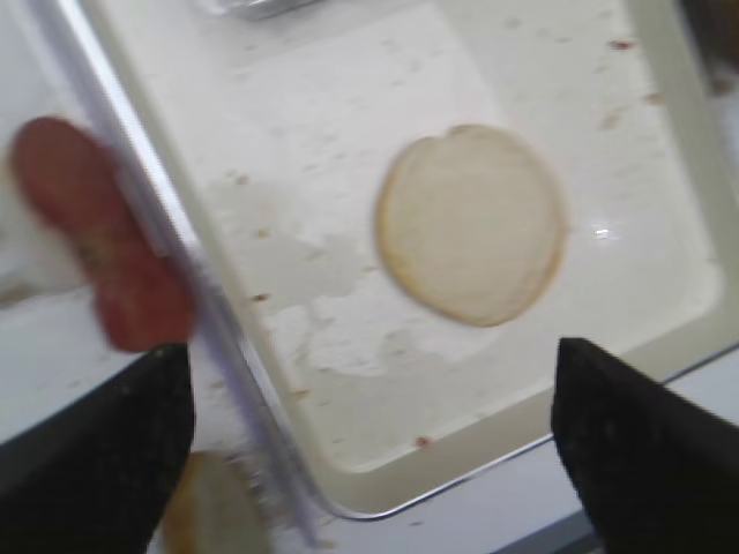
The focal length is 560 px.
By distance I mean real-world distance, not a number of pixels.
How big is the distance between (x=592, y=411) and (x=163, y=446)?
0.257 ft

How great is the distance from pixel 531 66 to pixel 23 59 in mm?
222

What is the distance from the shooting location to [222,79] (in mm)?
246

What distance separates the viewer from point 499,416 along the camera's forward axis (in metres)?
0.282

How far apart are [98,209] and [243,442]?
0.428 feet

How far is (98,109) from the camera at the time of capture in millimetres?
237

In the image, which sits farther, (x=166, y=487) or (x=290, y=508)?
(x=290, y=508)

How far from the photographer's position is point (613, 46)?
11.13 inches

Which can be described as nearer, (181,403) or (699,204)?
(181,403)

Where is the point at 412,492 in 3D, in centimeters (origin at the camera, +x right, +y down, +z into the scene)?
(1.9, 11.0, 25.7)

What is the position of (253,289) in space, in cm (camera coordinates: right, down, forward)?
(-5.3, 1.8, 25.5)

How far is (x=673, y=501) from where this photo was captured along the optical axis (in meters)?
0.078

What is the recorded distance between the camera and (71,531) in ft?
0.245

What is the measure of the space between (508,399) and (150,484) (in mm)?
216

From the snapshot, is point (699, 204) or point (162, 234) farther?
point (699, 204)

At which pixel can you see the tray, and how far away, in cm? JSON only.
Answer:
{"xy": [647, 336], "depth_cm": 29.7}

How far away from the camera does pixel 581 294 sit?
0.944ft

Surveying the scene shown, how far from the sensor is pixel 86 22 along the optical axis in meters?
0.233
